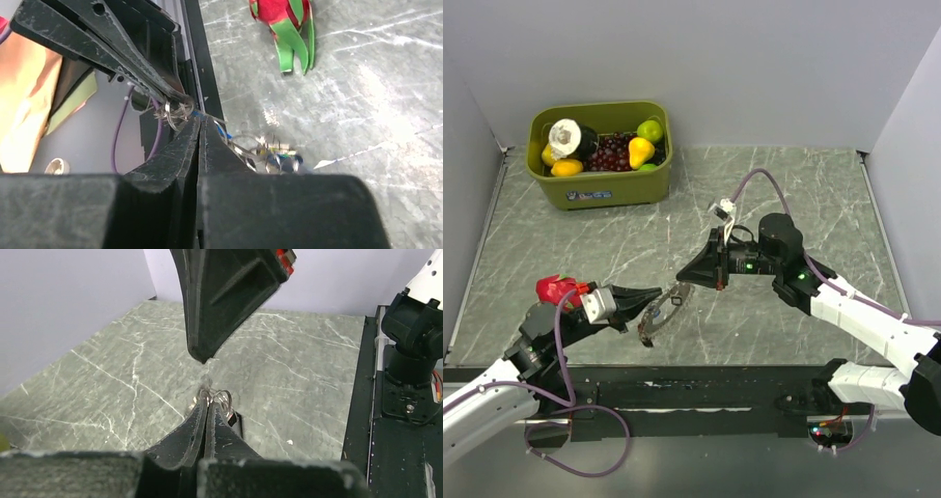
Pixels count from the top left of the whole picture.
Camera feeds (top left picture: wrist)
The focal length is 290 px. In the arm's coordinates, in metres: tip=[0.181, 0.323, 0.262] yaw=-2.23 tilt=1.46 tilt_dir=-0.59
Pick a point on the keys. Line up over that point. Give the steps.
Keys: pixel (274, 159)
Going straight down, the gripper lands at: (321, 203)
Gap right in the picture: about -0.046 m
Gap up in the picture: about 0.056 m
Picture right, in the arm's axes = (cos(yaw), sin(yaw)) = (cos(-2.23), sin(-2.23)) = (-0.612, -0.790)
Picture up, in the arm's axes = (-sin(yaw), cos(yaw)) = (0.790, -0.612)
Move = gap right * picture right + gap up * picture up = -0.046 * (-0.612, -0.790) + 0.056 * (0.790, -0.612) = (0.072, 0.002) m
New position = tip + move = (0.181, 0.323) + (0.072, 0.002) = (0.253, 0.325) m
Length of the move = sqrt(0.072^2 + 0.002^2) = 0.072 m
Lined up already (within 0.02 m)? 0.072 >= 0.02, so no
